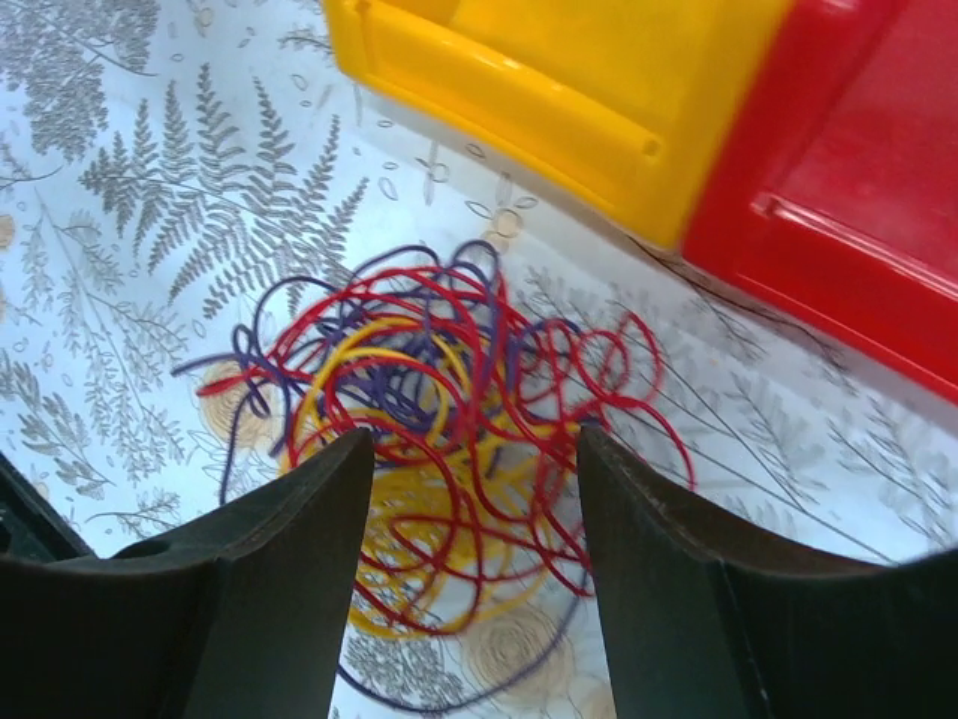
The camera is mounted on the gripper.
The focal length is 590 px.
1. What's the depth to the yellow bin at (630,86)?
7.0 inches.
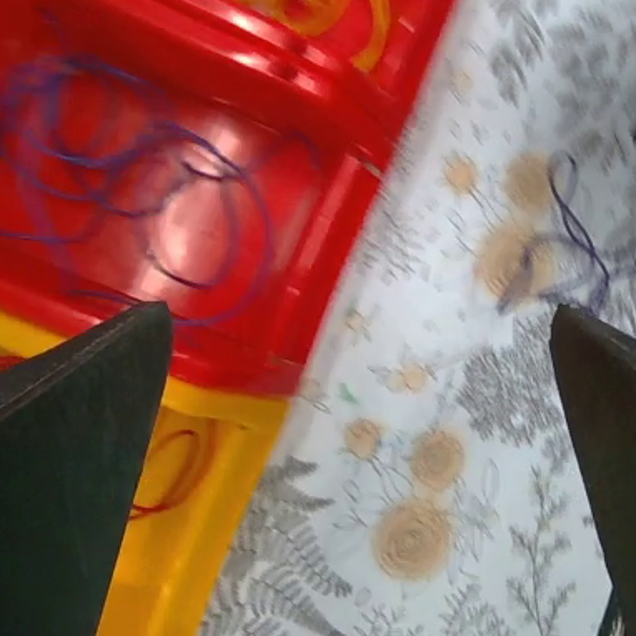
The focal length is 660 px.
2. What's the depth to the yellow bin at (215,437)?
10.7 inches.
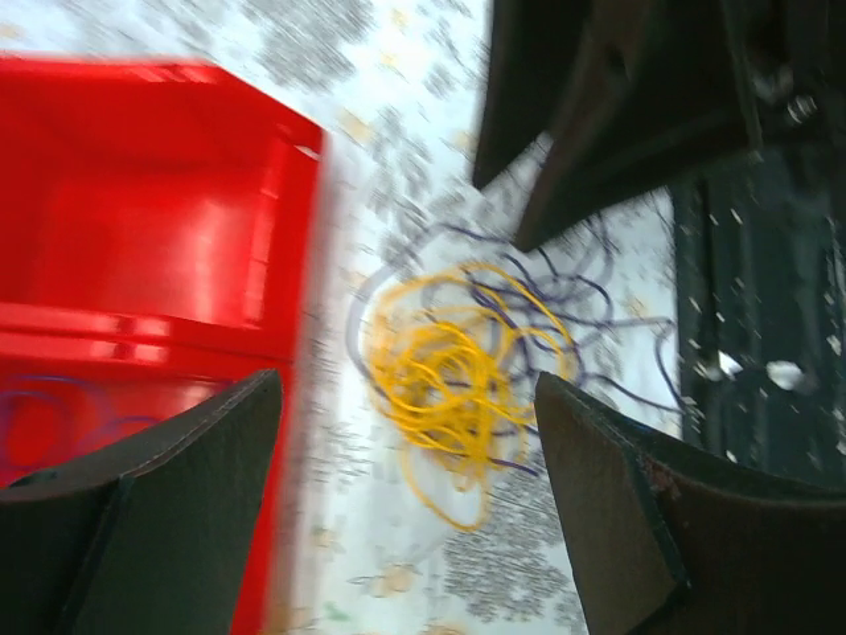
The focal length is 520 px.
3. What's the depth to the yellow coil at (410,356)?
10.5 inches.
